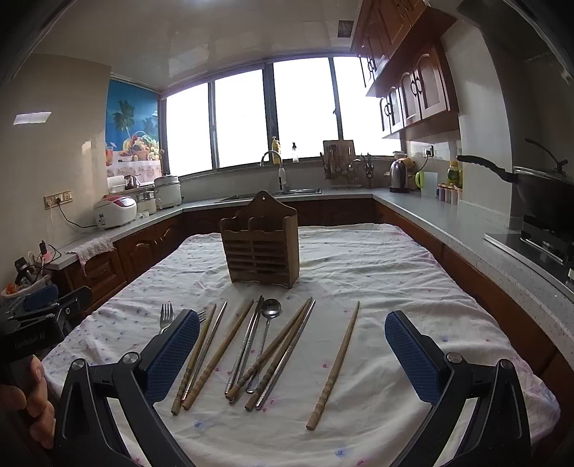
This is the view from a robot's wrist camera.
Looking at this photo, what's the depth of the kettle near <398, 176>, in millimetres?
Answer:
1341mm.
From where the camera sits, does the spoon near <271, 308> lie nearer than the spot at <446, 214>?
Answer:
Yep.
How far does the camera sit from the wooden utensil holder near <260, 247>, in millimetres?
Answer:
The camera is 419mm from the wooden utensil holder near <260, 247>.
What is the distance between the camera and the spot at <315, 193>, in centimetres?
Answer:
Around 149.1cm.
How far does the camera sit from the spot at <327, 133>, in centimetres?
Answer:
It's roughly 191.5cm from the lens.
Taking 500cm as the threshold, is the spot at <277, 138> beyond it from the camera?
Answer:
Nope.
